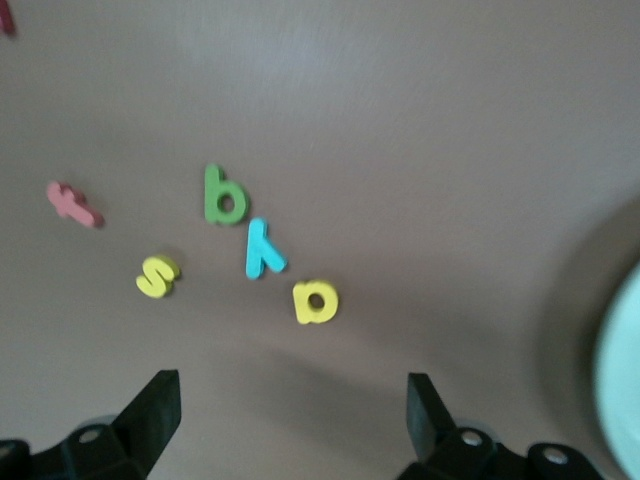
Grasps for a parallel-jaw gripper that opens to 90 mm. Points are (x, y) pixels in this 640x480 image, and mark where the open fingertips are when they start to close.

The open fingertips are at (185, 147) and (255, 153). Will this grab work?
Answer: No

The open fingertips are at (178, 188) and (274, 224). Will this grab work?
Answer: No

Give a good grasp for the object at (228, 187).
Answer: [[191, 192], [268, 194]]

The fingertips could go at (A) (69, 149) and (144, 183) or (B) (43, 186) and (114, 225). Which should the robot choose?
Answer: B

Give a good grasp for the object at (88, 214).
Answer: [[66, 230], [92, 178]]

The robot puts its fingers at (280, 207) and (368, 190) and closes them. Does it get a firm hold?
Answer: No

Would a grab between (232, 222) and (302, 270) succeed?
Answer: No

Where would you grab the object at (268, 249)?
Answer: [[224, 251], [308, 243]]

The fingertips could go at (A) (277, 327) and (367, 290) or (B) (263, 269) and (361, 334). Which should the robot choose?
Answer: A

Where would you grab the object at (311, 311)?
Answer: [[278, 300], [355, 298]]

